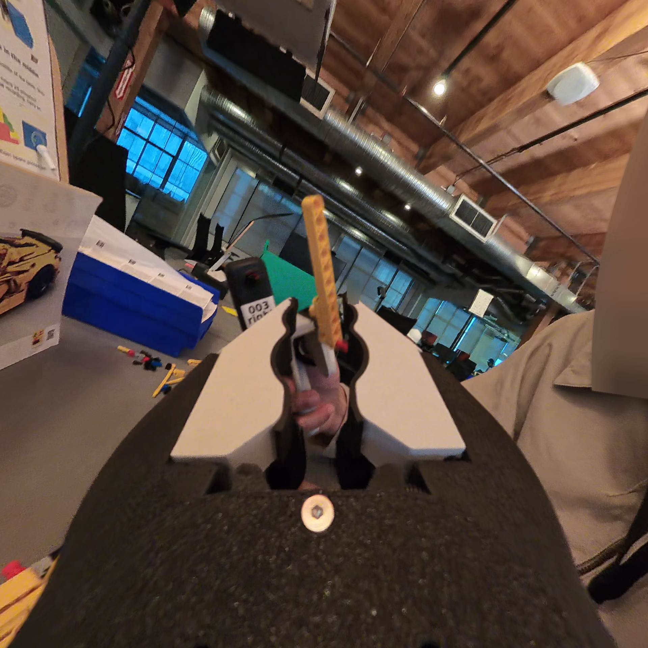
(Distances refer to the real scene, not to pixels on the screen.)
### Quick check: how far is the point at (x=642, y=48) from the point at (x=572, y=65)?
Roughly 0.32 m.

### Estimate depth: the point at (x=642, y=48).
Roughly 1.64 m.

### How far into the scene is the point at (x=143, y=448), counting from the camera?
Roughly 0.06 m.

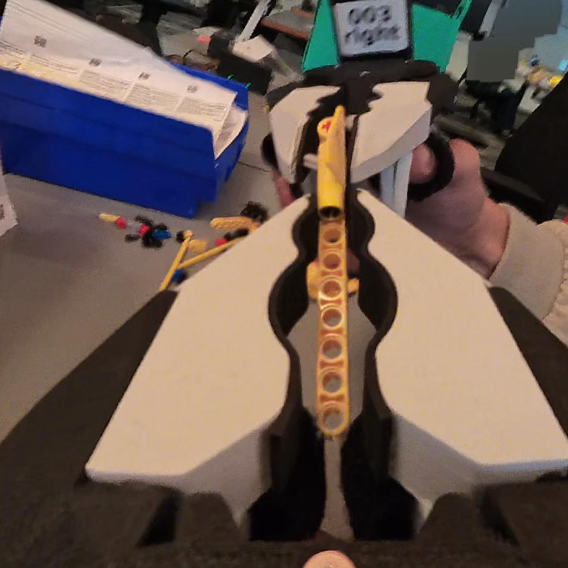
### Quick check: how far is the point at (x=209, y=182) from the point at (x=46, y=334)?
Roughly 0.20 m.

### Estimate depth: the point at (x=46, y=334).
Roughly 0.34 m.

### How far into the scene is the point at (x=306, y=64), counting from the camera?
Roughly 1.34 m.

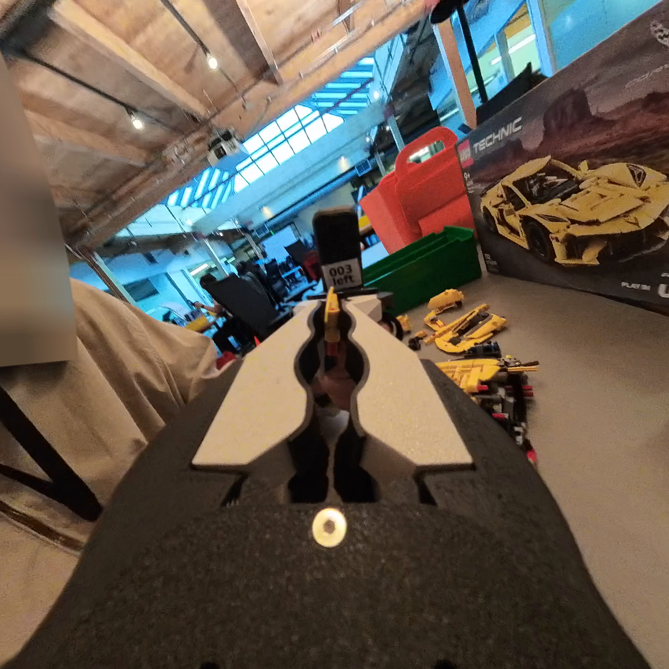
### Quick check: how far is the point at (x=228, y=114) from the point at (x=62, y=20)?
Roughly 2.58 m.

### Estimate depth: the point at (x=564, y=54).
Roughly 3.97 m.

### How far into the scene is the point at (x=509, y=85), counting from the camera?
Roughly 1.15 m.

